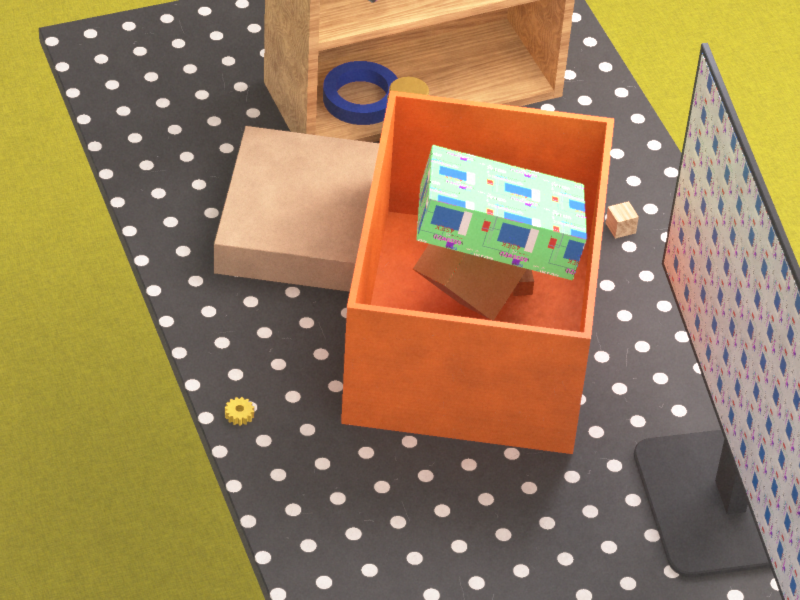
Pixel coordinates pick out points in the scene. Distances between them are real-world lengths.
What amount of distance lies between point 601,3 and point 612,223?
5.406 feet

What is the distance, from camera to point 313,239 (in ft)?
11.070

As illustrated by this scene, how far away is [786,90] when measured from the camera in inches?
192.81

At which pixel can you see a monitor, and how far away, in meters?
(739, 355), 2.989 meters

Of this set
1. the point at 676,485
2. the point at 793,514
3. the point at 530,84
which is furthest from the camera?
the point at 530,84

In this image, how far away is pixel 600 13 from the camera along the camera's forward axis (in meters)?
5.029

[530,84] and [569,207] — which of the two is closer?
[569,207]

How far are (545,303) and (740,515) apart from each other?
1.402 feet

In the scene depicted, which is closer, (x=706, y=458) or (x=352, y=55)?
(x=706, y=458)

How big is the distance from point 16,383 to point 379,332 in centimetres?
135.1

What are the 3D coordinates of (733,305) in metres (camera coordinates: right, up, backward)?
(0.398, -0.007, -2.992)

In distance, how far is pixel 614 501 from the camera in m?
3.165

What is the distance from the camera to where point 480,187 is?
3.173m

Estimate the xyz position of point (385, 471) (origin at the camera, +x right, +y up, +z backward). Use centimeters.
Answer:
(-1.8, -21.7, -318.0)

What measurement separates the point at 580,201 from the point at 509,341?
24.5 centimetres

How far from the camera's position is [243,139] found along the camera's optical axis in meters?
3.501

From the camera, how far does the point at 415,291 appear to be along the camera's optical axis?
339.3cm

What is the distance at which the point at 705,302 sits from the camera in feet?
10.194
